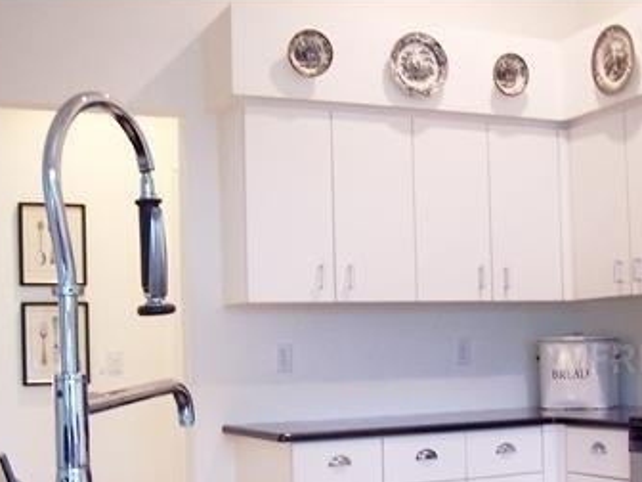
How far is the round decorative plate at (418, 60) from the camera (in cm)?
386.9
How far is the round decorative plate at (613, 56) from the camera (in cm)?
390.6
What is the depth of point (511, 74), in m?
4.06
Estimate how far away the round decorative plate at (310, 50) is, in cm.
370.5
